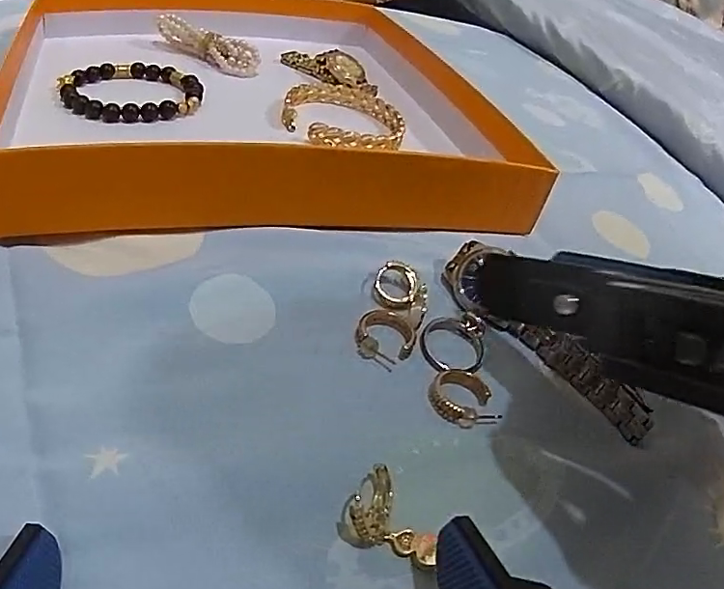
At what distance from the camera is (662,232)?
0.291 m

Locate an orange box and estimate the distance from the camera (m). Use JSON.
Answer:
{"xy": [264, 193], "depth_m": 0.186}

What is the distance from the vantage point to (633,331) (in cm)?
10.6

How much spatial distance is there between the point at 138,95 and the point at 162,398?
6.86 inches

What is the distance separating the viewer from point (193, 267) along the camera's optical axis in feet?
0.572

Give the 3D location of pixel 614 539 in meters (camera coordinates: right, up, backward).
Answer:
(0.072, -0.063, -0.143)

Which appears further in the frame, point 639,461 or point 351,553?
point 639,461

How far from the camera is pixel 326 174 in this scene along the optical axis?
0.189 m

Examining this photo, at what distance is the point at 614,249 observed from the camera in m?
0.258

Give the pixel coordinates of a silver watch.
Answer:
[597,381]

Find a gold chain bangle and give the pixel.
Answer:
(343,118)

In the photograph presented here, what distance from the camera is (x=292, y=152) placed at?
179 mm

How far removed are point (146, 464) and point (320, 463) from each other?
0.135 ft

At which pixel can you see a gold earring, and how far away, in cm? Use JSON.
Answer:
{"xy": [379, 517], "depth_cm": 13.1}

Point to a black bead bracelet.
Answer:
[130,89]

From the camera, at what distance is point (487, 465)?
15.0cm

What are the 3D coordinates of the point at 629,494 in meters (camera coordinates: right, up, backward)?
(0.081, -0.055, -0.156)

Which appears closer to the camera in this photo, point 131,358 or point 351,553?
point 351,553

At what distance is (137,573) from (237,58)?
26.4cm

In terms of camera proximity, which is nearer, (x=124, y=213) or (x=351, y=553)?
(x=351, y=553)

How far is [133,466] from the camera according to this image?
123 mm

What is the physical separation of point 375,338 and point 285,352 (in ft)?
0.089
